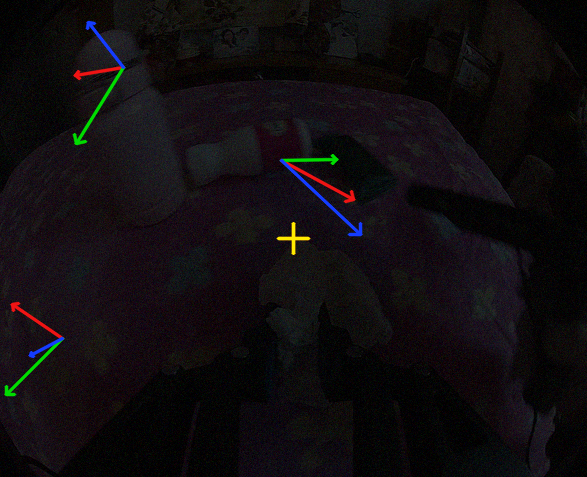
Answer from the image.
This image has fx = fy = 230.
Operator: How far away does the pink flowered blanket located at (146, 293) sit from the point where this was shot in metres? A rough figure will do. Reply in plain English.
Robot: The photo places the pink flowered blanket located at (146, 293) at a depth of 0.14 m.
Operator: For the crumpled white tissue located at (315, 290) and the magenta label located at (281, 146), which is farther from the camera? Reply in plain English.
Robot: Comparing the crumpled white tissue located at (315, 290) with the magenta label located at (281, 146), the object at greater depth is the magenta label.
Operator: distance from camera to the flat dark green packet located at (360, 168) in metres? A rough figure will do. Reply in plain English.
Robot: The flat dark green packet located at (360, 168) has a depth from the camera of 0.20 m.
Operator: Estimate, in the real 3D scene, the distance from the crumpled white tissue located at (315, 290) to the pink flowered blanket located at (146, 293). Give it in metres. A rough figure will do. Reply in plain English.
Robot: The straight-line distance between the crumpled white tissue located at (315, 290) and the pink flowered blanket located at (146, 293) is 0.12 m.
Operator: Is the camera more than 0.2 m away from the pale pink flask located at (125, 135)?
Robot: nope
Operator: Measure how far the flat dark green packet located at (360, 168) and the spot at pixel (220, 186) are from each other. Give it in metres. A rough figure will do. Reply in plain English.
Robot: The real-world distance between the flat dark green packet located at (360, 168) and the spot at pixel (220, 186) is approximately 0.14 m.
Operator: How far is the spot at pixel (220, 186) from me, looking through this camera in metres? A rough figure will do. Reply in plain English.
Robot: The camera depth at the spot at pixel (220, 186) is 0.20 m.
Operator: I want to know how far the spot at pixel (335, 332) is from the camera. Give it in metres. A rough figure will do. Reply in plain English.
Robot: Seen from the camera, the spot at pixel (335, 332) lies at a depth of 0.09 m.
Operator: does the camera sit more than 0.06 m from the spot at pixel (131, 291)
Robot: yep
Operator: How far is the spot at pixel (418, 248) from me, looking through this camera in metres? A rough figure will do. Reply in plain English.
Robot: The spot at pixel (418, 248) lies at roughly 0.17 m from the camera.
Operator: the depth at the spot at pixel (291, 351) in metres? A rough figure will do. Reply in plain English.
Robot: The distance between the camera and the spot at pixel (291, 351) comes out to 0.10 m.
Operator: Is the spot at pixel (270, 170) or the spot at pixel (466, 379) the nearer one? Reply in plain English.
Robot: The spot at pixel (270, 170) and the spot at pixel (466, 379) differ in depth, and the closer of them is the spot at pixel (466, 379).
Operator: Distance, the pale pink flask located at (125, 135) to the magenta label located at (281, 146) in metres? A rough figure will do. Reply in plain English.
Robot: Straight-line distance, the pale pink flask located at (125, 135) to the magenta label located at (281, 146): 0.13 m.
